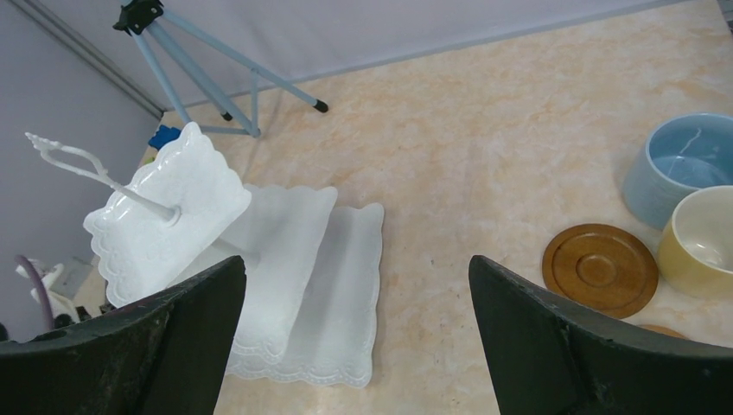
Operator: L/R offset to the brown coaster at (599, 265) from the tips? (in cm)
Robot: 26.2 centimeters right
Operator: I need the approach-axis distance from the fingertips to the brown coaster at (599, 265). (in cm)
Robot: 13.7 centimeters
